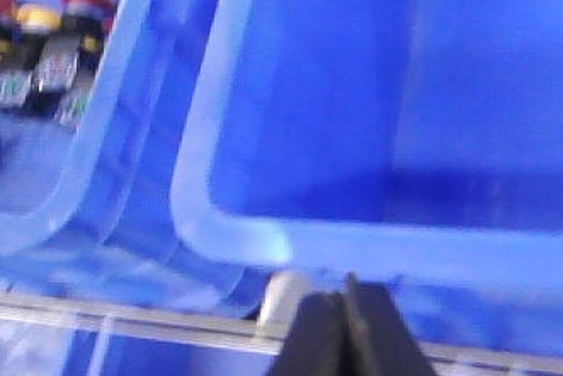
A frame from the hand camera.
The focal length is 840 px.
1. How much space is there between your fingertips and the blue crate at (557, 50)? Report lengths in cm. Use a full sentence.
The blue crate at (557, 50) lies roughly 35.7 centimetres from the fingertips.
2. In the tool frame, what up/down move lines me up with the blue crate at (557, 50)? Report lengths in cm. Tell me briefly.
Move the gripper 4.9 centimetres down.
